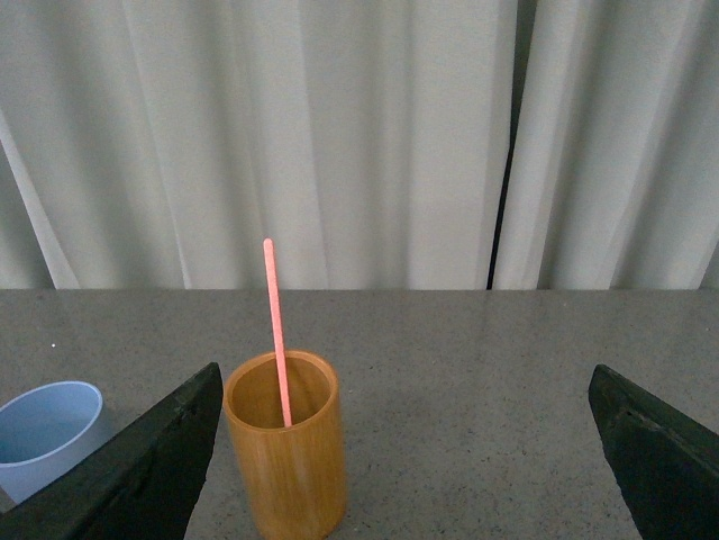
**Find the left/right offset of the cup located at 290,466 relative to the tips of the gripper. Give it in centimeters.**
In the left-right direction, the cup located at 290,466 is displaced from the claw by 5 centimeters to the left.

**How far is it, along the gripper's heading, from the fingertips to the cup located at 290,466? Give it in centimeters.**
To be level with the cup located at 290,466, the gripper must still advance 11 centimeters.

**In the wrist cam, what up/down offset separates the end effector's pointing axis from the cup located at 290,466? Give it in centimeters.**
The up/down move of the end effector in its own frame that lines it up with the cup located at 290,466 is 18 centimeters down.

